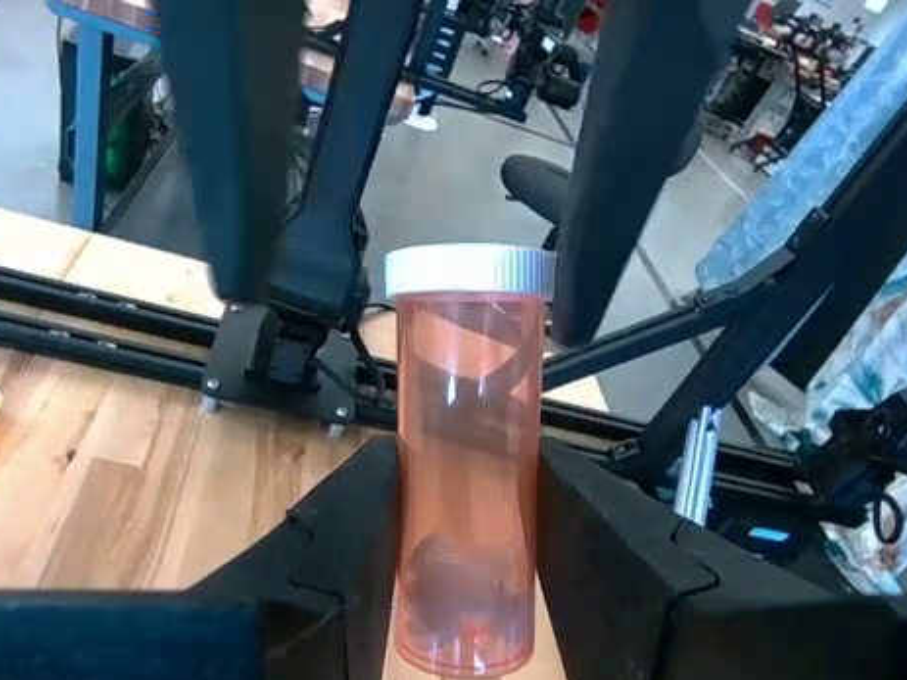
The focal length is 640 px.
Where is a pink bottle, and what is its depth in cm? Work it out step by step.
Location: (471, 291)
Opposite edges: (400, 460), (537, 460)
Span in pixels = 537 - 400 = 137 px
Real span ≈ 2.0 cm
Distance from the camera = focal length × real span / span in pixels = 640 × 2.0 / 137 = 9.3 cm
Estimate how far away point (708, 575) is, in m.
0.062
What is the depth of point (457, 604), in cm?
9.4
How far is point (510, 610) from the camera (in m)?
0.095
